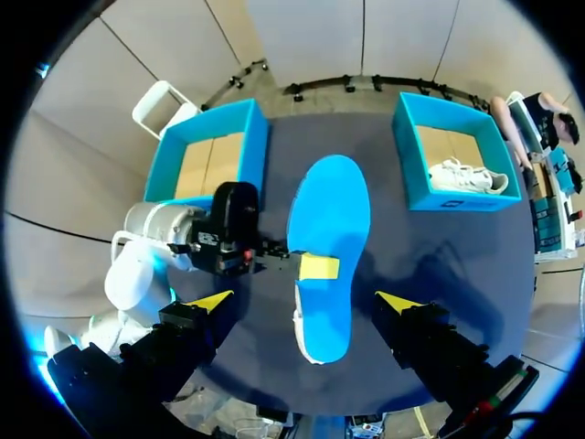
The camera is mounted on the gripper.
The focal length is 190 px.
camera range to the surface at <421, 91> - 138 cm
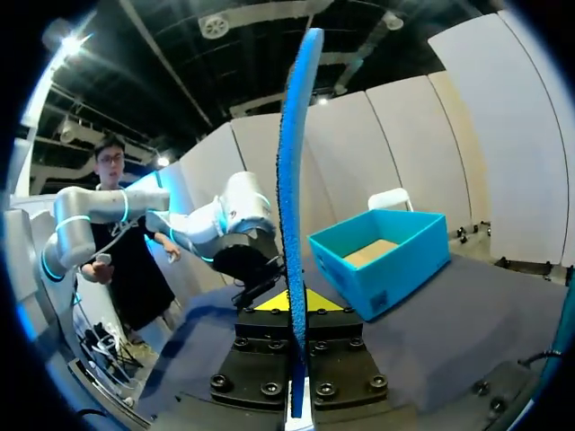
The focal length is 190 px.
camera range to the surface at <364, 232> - 73 cm
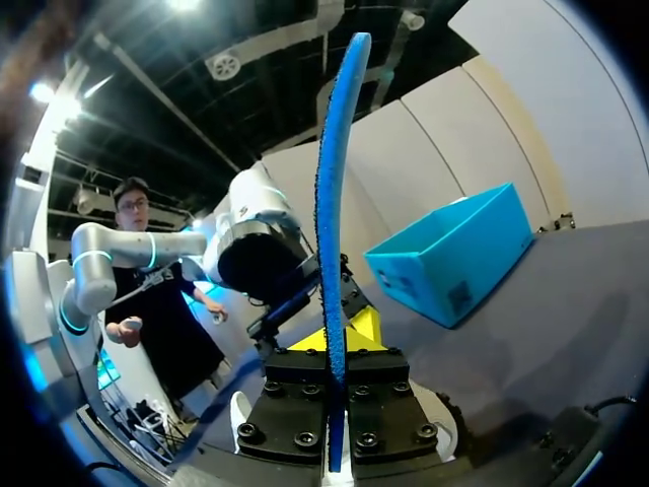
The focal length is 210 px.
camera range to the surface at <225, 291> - 181 cm
